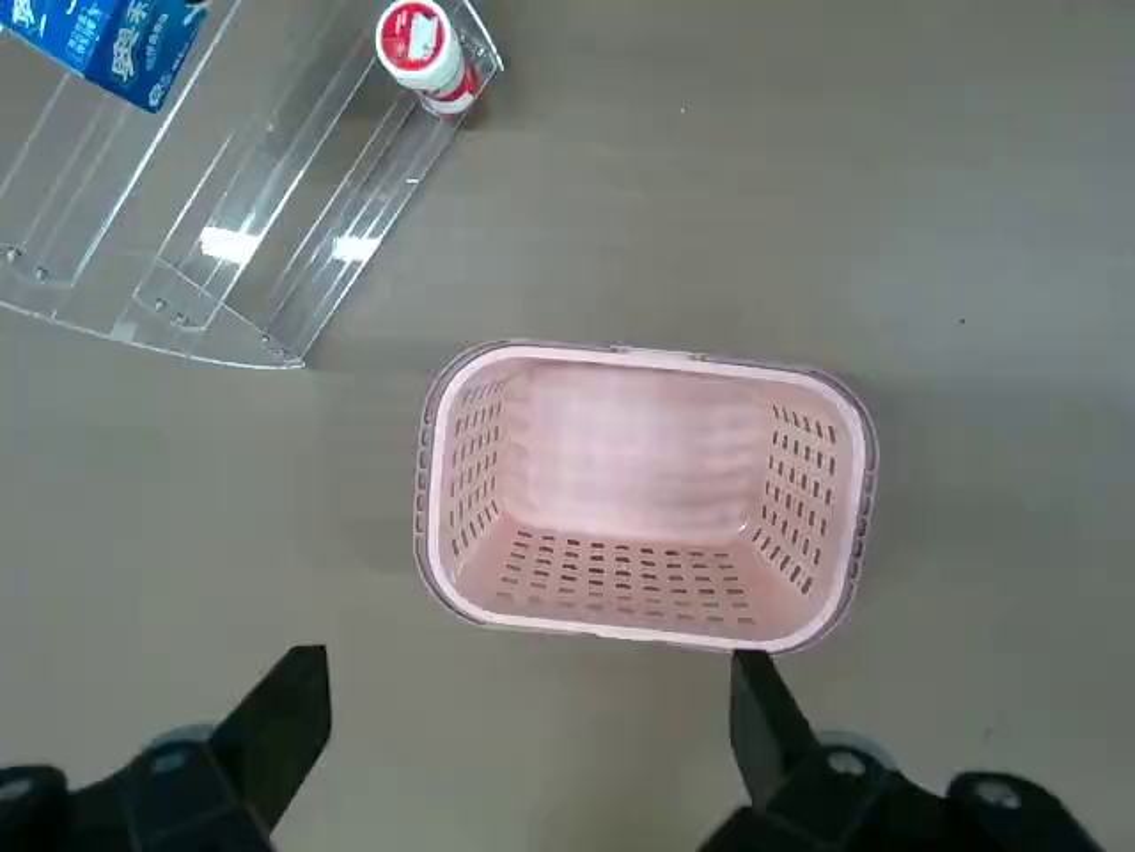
Does the width of the pink basket seen at (621, 579) exceed 10 centimetres?
Yes
I'd like the real length of the pink basket seen at (621, 579), please. I need it in centimeters.
30.1 centimetres
camera to the pink basket seen at (621, 579) distance pls
I need it in centimeters.
55.9 centimetres
